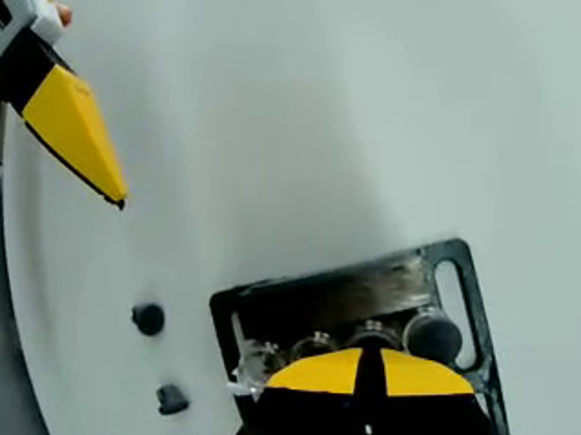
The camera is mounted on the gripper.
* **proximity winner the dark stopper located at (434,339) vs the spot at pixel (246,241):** the dark stopper located at (434,339)
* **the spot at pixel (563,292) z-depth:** 17 cm
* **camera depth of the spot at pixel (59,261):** 23 cm
